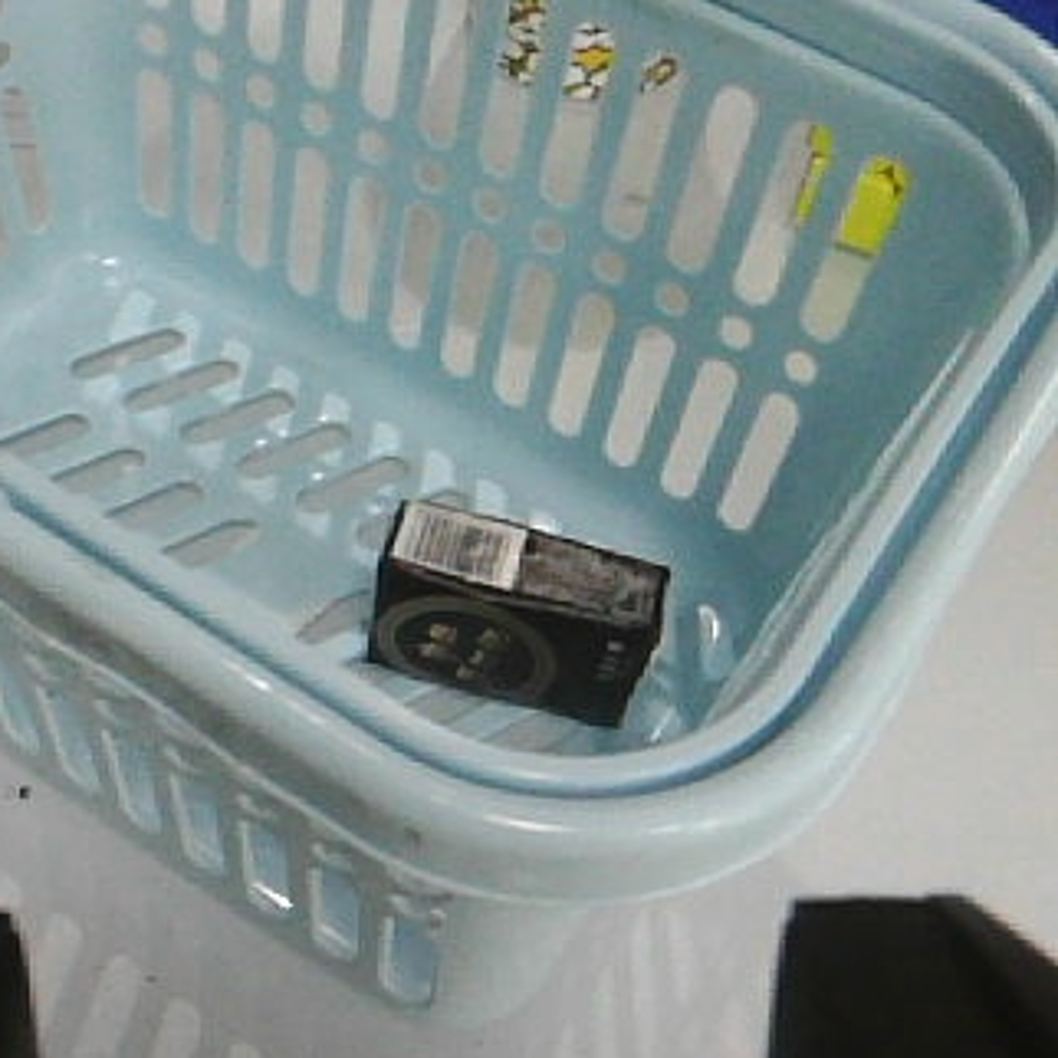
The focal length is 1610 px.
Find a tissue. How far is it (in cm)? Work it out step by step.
Pixel: (520, 609)
Edges: (377, 575), (652, 655)
Size in pixels = sqrt((652 - 377)**2 + (655 - 575)**2) = 286 px
Physical size ~ 7.2 cm
Depth = focal length * physical size / size in pixels = 1610 * 7.2 / 286 = 40.5 cm
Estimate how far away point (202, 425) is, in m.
0.50
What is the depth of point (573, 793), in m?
0.23
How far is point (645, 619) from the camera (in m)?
0.40
